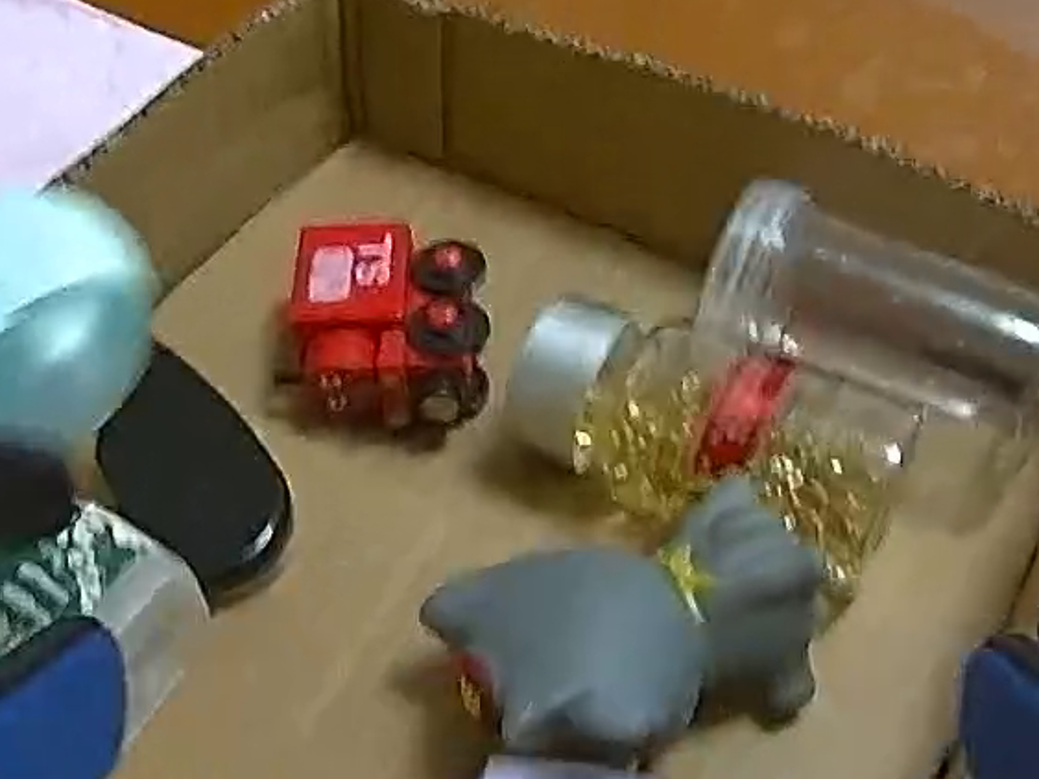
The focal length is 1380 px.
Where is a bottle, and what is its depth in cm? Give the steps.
Location: (619, 401)
Edge pixels: (517, 358), (889, 511)
Apparent size = √((889 - 517)² + (511 - 358)²) = 402 px
Real size ≈ 9.3 cm
Depth = focal length × real size / apparent size = 1380 × 9.3 / 402 = 31.9 cm
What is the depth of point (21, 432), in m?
0.187
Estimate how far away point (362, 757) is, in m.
0.284
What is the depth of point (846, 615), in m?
0.313
